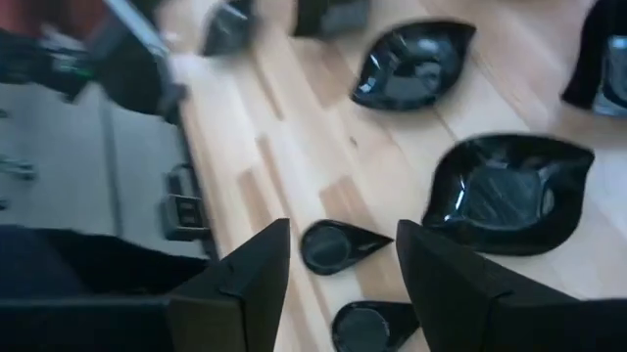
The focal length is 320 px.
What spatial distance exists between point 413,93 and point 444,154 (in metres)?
0.058

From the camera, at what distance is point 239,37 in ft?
1.446

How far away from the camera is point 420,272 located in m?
0.088

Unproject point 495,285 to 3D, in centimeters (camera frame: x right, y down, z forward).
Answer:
(3.6, 2.1, 6.4)

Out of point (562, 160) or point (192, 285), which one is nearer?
point (192, 285)

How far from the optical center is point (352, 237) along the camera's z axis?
28.3cm

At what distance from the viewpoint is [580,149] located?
0.670ft

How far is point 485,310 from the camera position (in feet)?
0.201

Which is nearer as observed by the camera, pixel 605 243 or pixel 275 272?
pixel 275 272

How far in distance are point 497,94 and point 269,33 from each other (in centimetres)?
28.6

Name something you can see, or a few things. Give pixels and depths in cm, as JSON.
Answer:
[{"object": "teardrop plate", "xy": [337, 244], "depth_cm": 28.8}, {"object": "oval dish", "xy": [509, 194], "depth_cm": 21.6}]

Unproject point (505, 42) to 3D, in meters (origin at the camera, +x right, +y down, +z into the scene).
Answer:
(0.158, -0.113, 0.263)

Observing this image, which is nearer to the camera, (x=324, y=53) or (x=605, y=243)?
(x=605, y=243)

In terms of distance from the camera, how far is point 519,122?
0.245 metres

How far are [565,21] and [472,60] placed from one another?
6.7 cm

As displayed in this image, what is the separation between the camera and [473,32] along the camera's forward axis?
0.257 m

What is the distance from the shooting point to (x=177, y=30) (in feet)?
1.755

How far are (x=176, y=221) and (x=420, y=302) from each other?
313 mm
